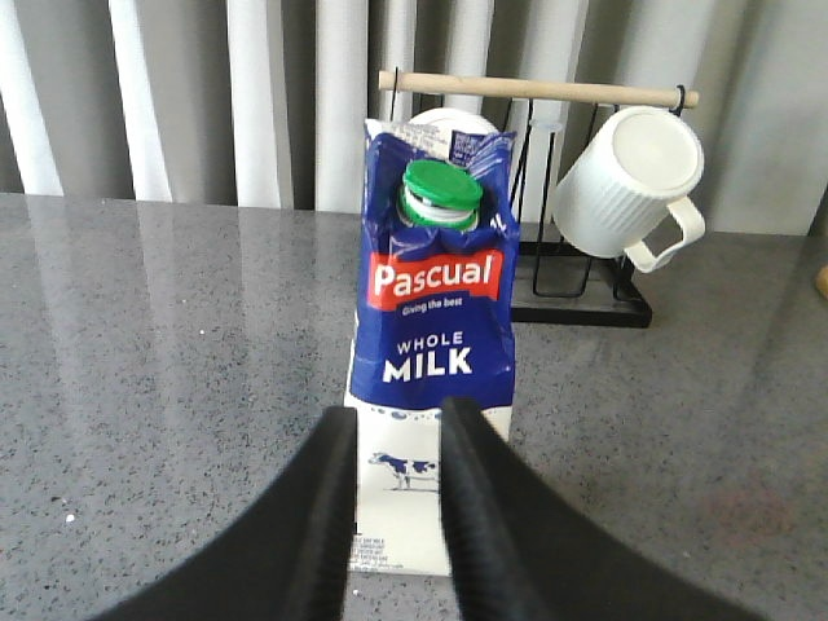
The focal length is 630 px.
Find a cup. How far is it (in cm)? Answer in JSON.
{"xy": [639, 167], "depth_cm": 43.7}
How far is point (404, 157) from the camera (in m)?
0.246
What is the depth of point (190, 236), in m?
0.614
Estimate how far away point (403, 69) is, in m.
0.606
